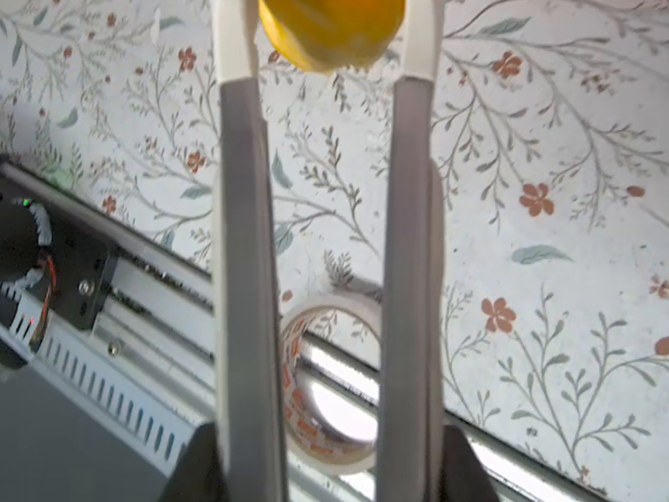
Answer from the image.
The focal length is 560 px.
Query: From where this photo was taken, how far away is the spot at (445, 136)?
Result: about 33.1 cm
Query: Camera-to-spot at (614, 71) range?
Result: about 28.9 cm
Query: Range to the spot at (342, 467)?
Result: about 34.7 cm
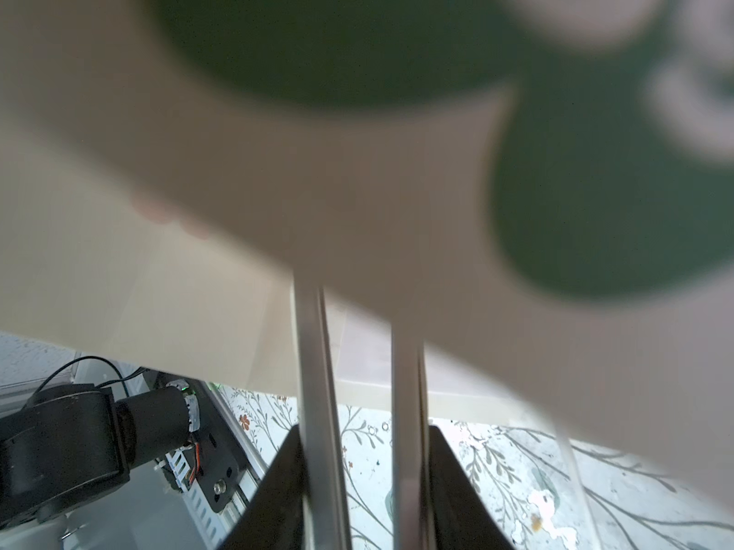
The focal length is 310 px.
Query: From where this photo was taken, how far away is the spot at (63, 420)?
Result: about 23.9 cm
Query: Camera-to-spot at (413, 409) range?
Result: about 9.3 cm
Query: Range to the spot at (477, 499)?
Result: about 6.6 cm
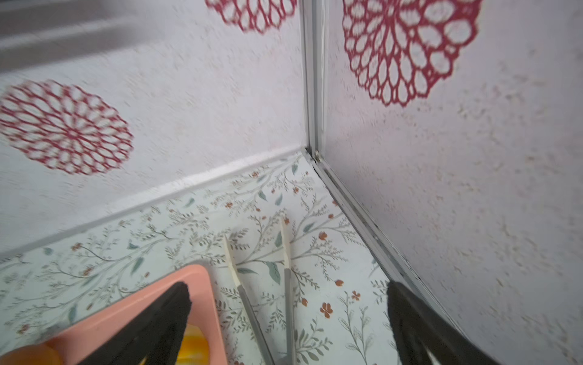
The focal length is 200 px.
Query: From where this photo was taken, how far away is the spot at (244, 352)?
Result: about 25.8 cm
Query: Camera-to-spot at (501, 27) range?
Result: about 16.0 cm
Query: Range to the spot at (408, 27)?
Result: about 23.1 cm
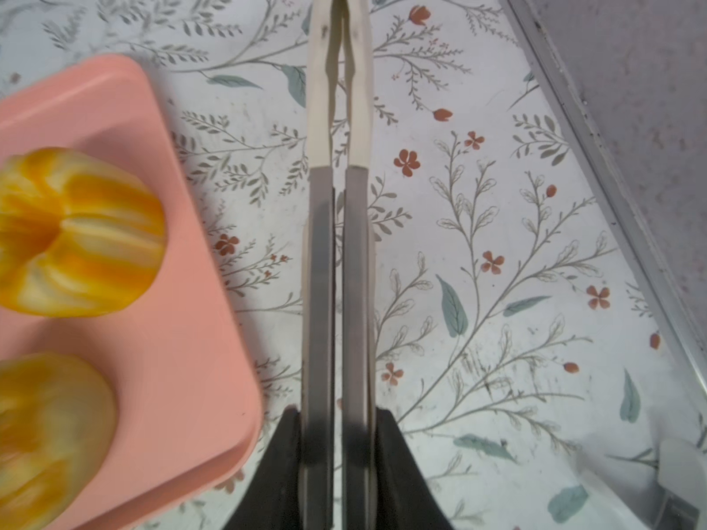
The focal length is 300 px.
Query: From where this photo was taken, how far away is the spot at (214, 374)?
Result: about 17.3 cm
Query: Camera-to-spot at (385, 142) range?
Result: about 19.7 cm
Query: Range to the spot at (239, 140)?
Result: about 19.8 cm
